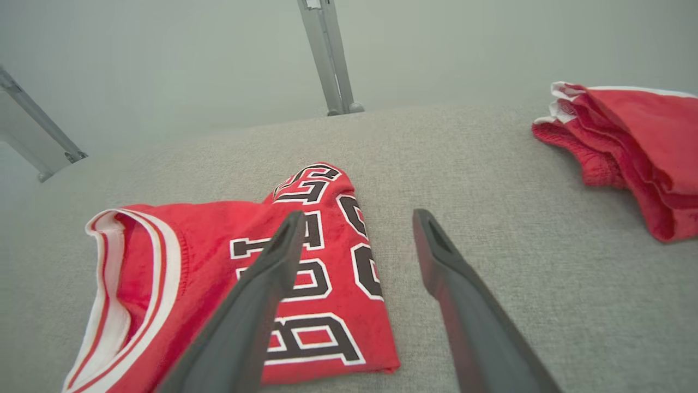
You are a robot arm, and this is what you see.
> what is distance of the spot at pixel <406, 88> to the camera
The spot at pixel <406, 88> has a depth from the camera of 61.3cm.
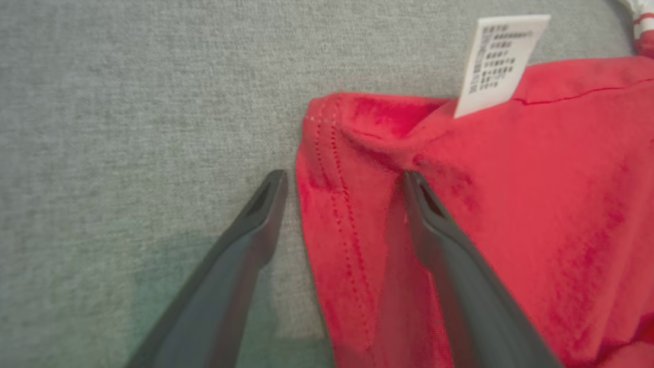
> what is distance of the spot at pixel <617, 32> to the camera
The spot at pixel <617, 32> has a depth from the camera of 16.7cm.
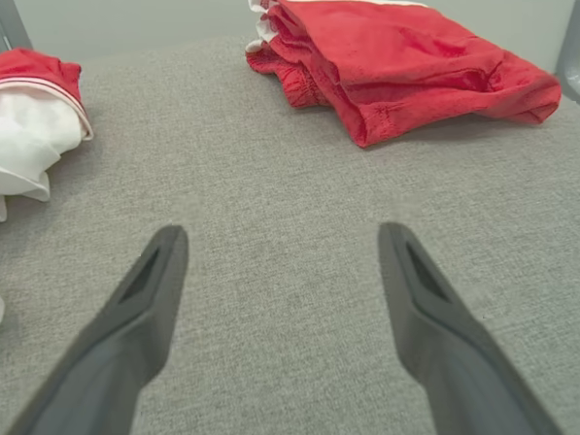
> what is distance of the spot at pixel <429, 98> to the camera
The spot at pixel <429, 98> has a depth from the camera of 27.7cm.
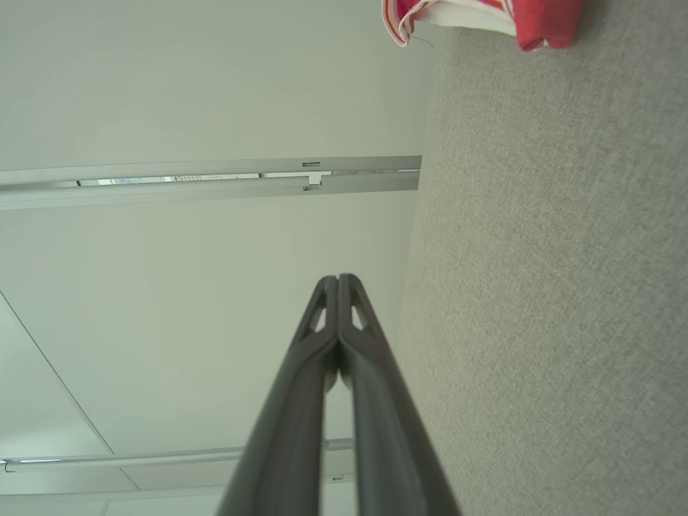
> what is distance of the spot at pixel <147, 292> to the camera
The spot at pixel <147, 292> has a depth from the camera of 75.6cm.
